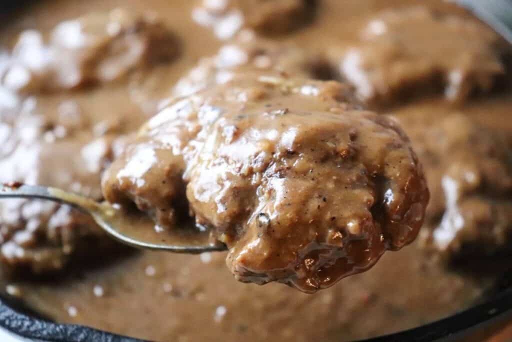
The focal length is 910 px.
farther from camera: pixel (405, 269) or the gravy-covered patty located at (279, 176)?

pixel (405, 269)

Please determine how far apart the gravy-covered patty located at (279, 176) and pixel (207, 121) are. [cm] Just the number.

3.8

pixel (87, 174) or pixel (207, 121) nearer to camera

pixel (207, 121)

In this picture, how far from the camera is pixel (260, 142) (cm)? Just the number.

27.1

